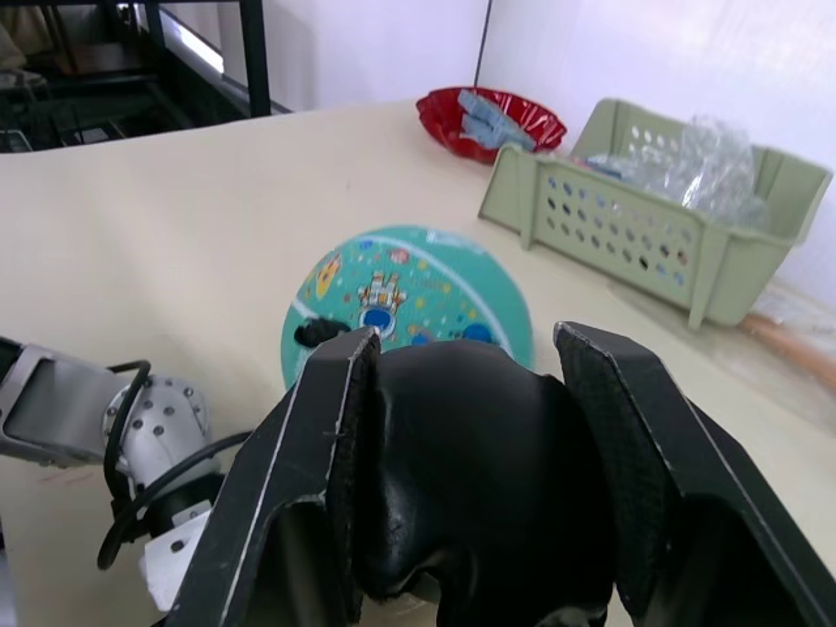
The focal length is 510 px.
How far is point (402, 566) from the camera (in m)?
0.06
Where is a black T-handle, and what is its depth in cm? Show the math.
Pixel: (459, 461)
Edge pixels: (366, 483), (605, 483)
Apparent size = 605 - 366 = 239 px
Physical size ≈ 3.4 cm
Depth = focal length × physical size / apparent size = 510 × 3.4 / 239 = 7.3 cm
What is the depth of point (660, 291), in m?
0.52
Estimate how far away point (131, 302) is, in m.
0.47
